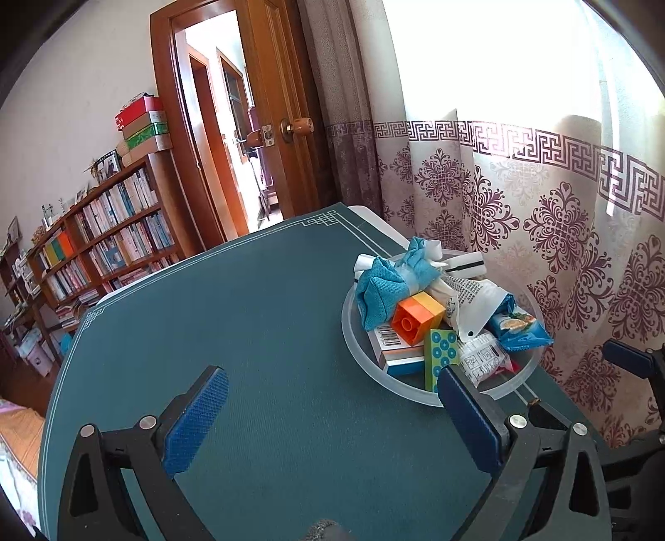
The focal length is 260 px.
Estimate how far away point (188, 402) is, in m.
0.078
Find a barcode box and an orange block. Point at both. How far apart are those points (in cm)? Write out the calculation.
Barcode box: pixel (395, 346), depth ≈ 22.8 cm
Orange block: pixel (416, 316), depth ≈ 21.6 cm
Gap across the image ≈ 3.2 cm
Depth gap = 22.8 − 21.6 = 1.2 cm
Straight-line distance = √(gap across the image² + depth gap²) = √(3.2² + 1.2²) = 3.4 cm
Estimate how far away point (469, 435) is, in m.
0.074
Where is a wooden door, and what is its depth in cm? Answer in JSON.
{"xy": [283, 125], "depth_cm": 55.0}
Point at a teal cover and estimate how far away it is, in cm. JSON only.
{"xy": [258, 316], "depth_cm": 34.3}
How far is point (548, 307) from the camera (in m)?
0.333
